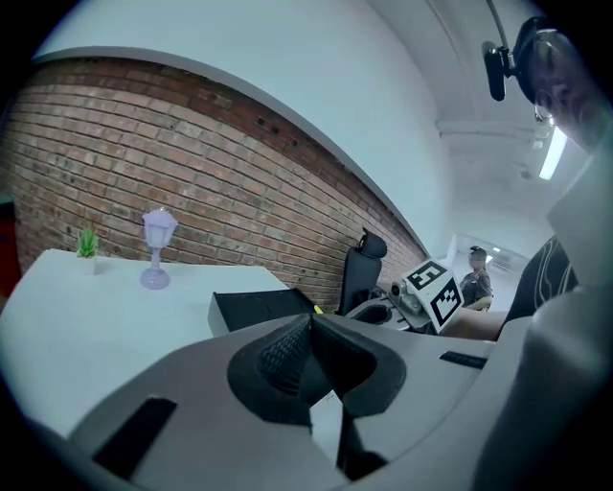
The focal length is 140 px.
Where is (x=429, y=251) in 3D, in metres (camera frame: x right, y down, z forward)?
(2.018, 0.122, 1.968)

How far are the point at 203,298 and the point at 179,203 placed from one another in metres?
0.434

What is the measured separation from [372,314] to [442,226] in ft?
9.815

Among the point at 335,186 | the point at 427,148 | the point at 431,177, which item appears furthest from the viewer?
the point at 431,177

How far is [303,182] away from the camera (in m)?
0.717

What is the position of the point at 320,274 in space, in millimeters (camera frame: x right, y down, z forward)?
(91, 212, 991)

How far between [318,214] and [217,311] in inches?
28.05

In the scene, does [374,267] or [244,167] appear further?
[374,267]

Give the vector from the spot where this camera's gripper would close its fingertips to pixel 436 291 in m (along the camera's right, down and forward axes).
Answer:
(0.169, 0.011, 0.045)

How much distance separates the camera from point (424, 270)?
0.610 ft

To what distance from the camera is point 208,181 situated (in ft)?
1.647

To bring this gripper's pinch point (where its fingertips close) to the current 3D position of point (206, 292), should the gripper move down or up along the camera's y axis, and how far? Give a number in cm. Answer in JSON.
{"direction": "down", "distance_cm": 7.5}

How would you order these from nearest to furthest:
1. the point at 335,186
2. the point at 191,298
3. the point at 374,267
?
1. the point at 191,298
2. the point at 335,186
3. the point at 374,267

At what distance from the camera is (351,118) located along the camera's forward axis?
1.889 ft

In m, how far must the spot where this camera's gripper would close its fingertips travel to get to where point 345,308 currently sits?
0.767

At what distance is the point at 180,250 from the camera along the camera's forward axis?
52.1 centimetres

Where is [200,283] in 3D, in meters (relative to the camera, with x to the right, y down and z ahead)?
(-0.303, 0.111, 0.349)

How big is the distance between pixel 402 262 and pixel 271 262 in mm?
1789

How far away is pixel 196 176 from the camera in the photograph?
47.2 cm

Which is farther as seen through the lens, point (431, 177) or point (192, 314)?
point (431, 177)

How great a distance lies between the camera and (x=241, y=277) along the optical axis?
48.7cm

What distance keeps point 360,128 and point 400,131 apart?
0.488 metres

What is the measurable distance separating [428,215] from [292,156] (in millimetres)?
1782

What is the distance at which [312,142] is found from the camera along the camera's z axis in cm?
66.3

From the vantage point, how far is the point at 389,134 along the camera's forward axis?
74.5 centimetres

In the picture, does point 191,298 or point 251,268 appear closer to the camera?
point 191,298

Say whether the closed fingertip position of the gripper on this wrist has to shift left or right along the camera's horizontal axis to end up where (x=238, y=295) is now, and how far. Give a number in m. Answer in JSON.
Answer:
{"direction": "left", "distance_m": 0.156}
